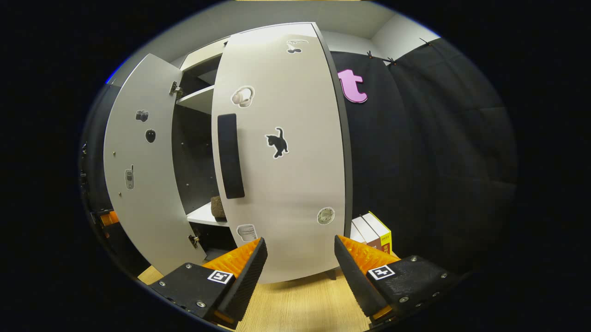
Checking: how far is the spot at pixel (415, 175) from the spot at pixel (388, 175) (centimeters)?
21.2 cm

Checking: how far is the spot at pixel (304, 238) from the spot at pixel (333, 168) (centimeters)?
19.7 cm

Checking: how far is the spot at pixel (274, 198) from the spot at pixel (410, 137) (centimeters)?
92.3 cm

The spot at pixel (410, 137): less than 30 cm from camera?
no

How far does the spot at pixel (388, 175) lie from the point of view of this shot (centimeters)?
74.9 cm

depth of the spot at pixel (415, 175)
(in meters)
0.699 m

